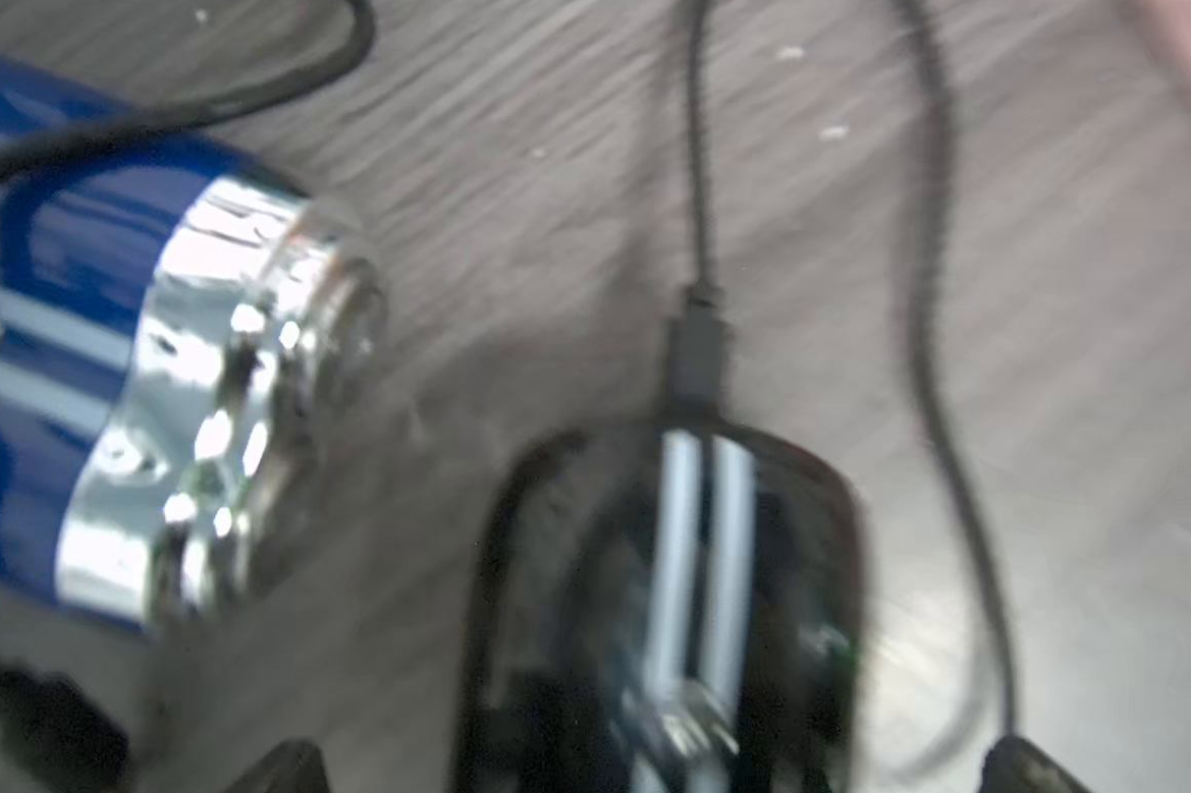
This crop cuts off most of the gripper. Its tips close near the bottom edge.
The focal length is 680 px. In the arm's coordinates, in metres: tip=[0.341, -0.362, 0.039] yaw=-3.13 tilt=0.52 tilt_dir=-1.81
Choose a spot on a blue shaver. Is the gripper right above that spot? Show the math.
Blue shaver: pixel (67, 389)
Going straight down, the gripper lands at: (640, 781)
Offset right in the picture ≈ -0.062 m
Offset up in the picture ≈ 0.050 m
Picture right, in the arm's axes = (cos(yaw), sin(yaw)) = (cos(-3.13), sin(-3.13)) = (-1.000, -0.012)
Picture up, in the arm's axes = (-sin(yaw), cos(yaw)) = (0.012, -1.000)
Move = offset right * picture right + offset up * picture up = -0.062 * (-1.000, -0.012) + 0.050 * (0.012, -1.000) = (0.063, -0.049) m
Target = tip + move = (0.341, -0.362) + (0.063, -0.049) = (0.404, -0.411) m
Length of the move = sqrt(0.063^2 + (-0.049)^2) = 0.080 m
Lined up (within 0.02 m)? 0.080 >= 0.02, so no
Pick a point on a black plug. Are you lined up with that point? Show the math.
Black plug: pixel (67, 745)
Going straight down, the gripper lands at: (640, 781)
Offset right in the picture ≈ -0.074 m
Offset up in the picture ≈ 0.008 m
Picture right, in the arm's axes = (cos(yaw), sin(yaw)) = (cos(-3.13), sin(-3.13)) = (-1.000, -0.012)
Picture up, in the arm's axes = (-sin(yaw), cos(yaw)) = (0.012, -1.000)
Move = offset right * picture right + offset up * picture up = -0.074 * (-1.000, -0.012) + 0.008 * (0.012, -1.000) = (0.074, -0.007) m
Target = tip + move = (0.341, -0.362) + (0.074, -0.007) = (0.415, -0.369) m
Length of the move = sqrt(0.074^2 + (-0.007)^2) = 0.074 m
Lined up (within 0.02 m)? 0.074 >= 0.02, so no
